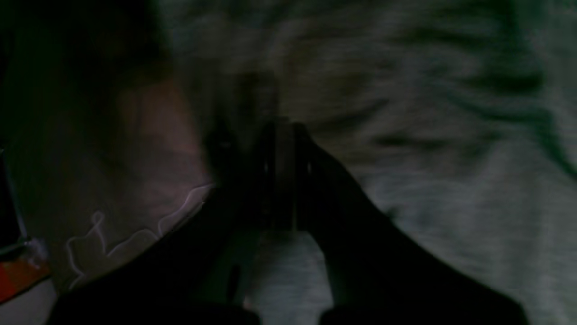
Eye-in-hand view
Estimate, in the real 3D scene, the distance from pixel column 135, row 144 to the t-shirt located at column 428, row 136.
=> Roughly 7.1 in.
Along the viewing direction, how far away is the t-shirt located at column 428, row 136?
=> Its depth is about 5.0 in.
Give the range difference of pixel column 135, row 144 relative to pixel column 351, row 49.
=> Approximately 1.5 in.
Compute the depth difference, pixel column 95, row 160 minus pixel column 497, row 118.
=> Something like 2.3 in.
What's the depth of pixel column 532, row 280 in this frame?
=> Pixel column 532, row 280 sits about 4.9 in away.
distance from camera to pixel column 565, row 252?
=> I'd estimate 4.7 in.
